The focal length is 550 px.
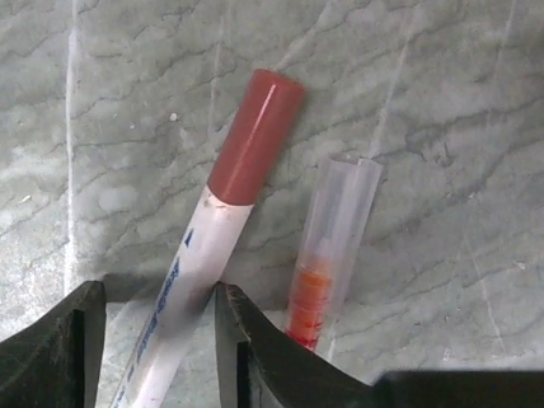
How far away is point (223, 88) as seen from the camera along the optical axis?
0.132 metres

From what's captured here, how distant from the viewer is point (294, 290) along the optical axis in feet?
0.478

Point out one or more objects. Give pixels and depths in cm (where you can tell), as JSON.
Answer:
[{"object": "marker", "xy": [201, 251], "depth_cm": 13.9}, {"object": "clear-capped pen", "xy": [326, 251]}]

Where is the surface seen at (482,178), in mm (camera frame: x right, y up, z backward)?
(51, 6, -147)

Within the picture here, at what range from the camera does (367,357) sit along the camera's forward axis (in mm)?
163

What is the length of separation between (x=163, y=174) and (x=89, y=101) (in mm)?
25

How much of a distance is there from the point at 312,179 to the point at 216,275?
3.4cm

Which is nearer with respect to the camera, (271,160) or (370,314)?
(271,160)

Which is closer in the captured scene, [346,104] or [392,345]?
[346,104]

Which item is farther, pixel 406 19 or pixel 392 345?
pixel 392 345

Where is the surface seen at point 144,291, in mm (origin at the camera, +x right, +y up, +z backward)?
(-35, -24, -148)

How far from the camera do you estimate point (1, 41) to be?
122 mm

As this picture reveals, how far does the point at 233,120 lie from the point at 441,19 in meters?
0.051

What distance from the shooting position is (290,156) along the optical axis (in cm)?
13.9

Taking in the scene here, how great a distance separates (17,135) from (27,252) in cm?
3.2

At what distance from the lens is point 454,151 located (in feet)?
0.470

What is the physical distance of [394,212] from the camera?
5.81 inches

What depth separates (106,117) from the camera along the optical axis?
13.1cm
